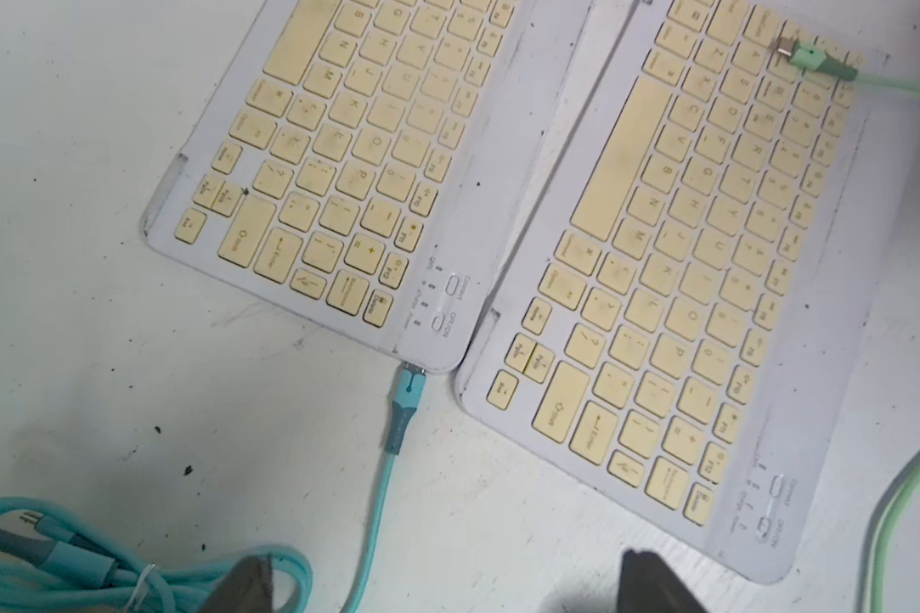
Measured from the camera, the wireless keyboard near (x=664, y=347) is 24.6 cm away.
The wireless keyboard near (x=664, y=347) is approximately 14.9 cm in width.
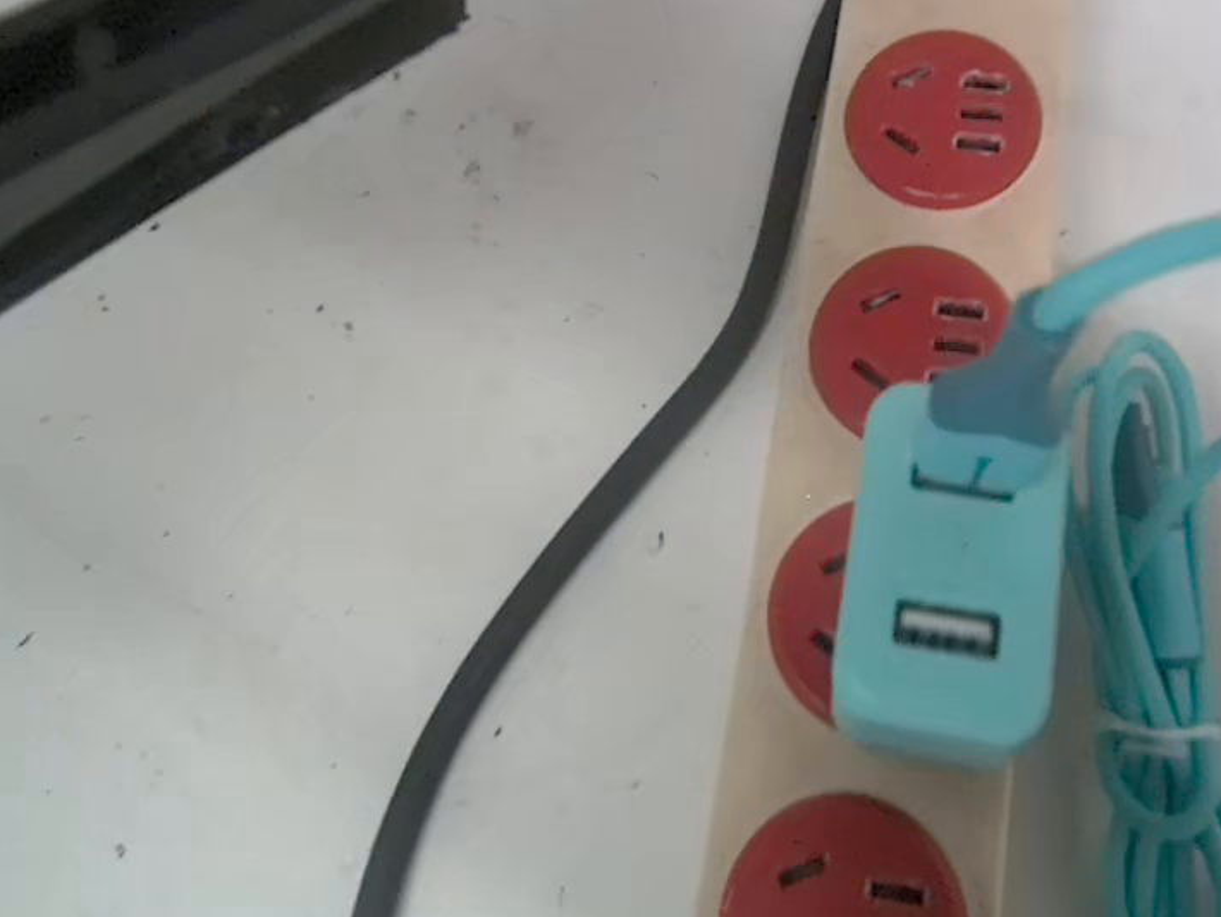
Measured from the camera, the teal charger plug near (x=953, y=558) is 14.3 cm away.
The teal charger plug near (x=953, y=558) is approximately 2.6 cm in width.
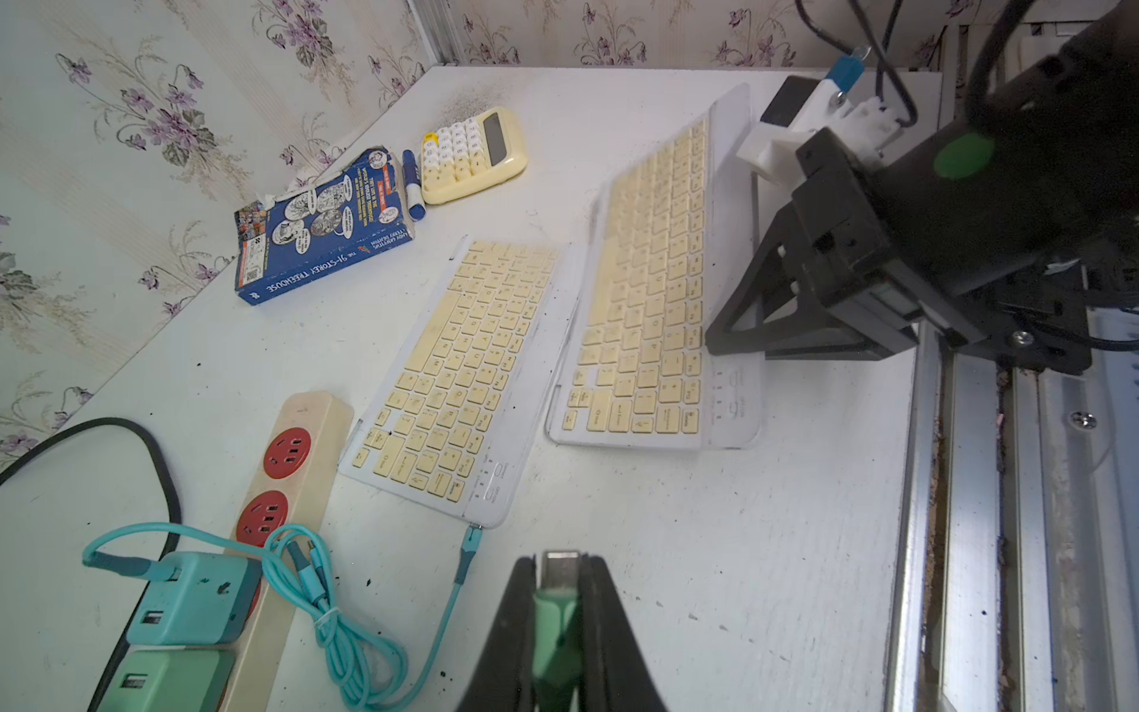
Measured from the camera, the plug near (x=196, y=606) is 21.3 cm away.
